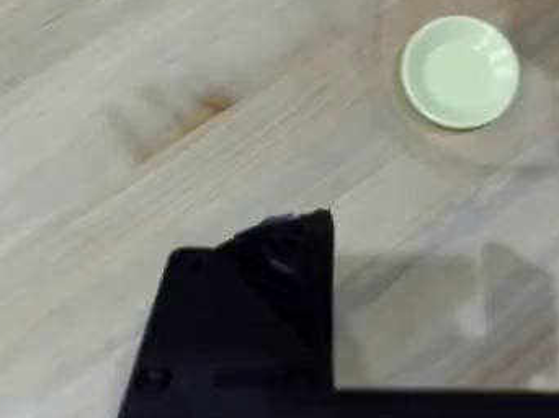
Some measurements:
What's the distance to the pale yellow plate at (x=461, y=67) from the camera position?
40.8 centimetres
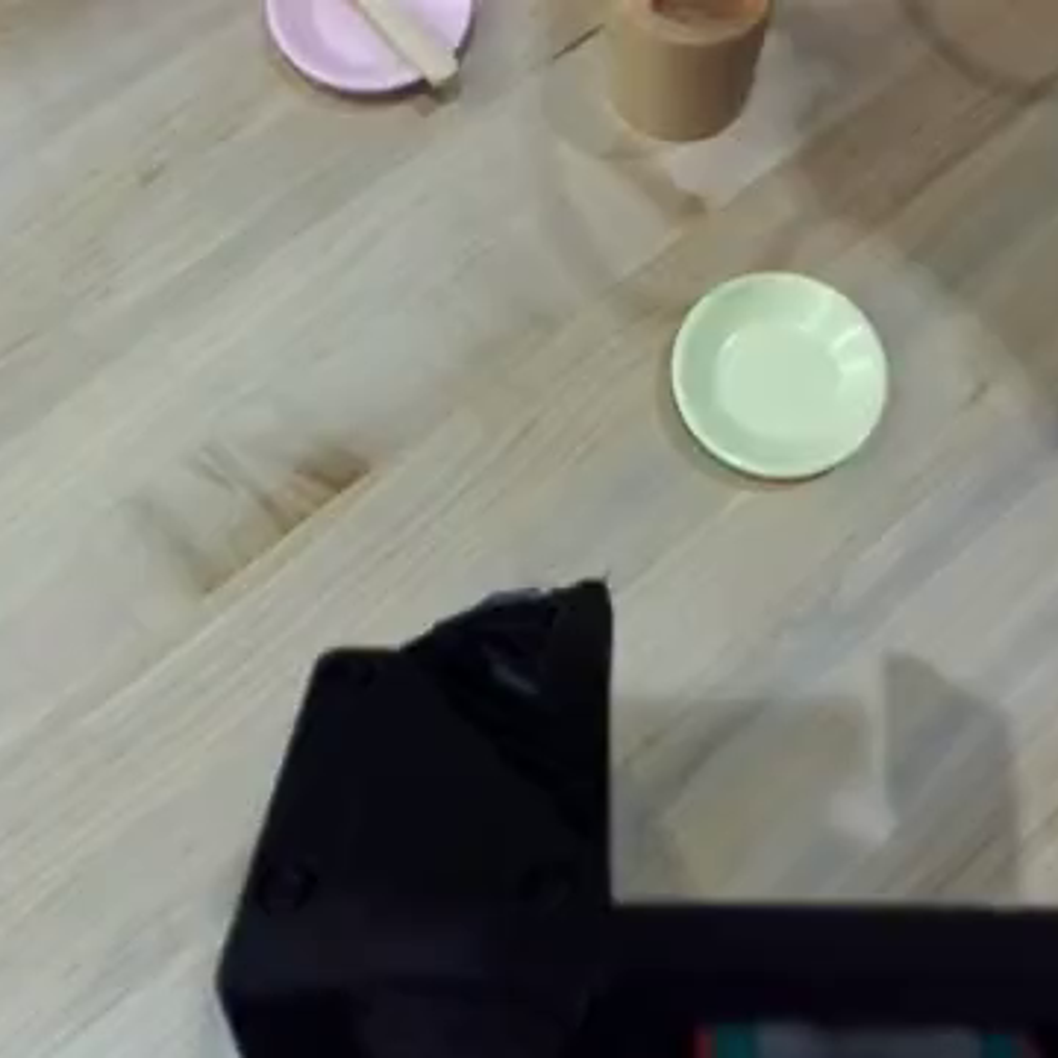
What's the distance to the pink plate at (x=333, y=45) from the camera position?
42.0 centimetres
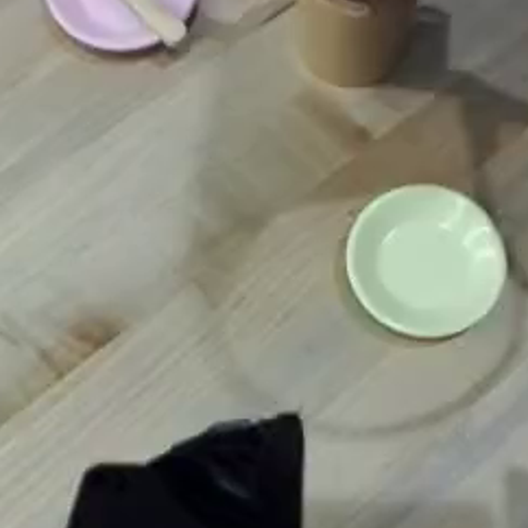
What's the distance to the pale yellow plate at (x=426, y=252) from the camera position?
39.9 centimetres
